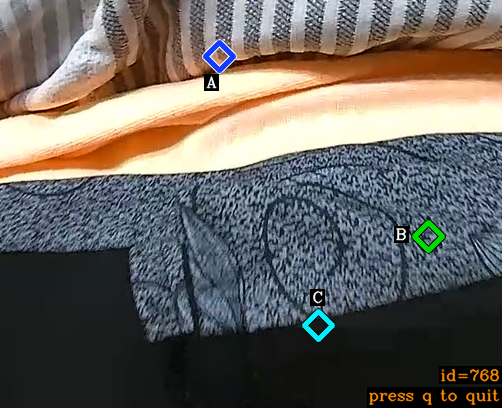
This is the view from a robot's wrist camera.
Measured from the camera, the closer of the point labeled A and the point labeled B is the point labeled B.
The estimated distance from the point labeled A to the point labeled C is 14.4 cm.
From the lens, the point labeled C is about 13.2 cm away.
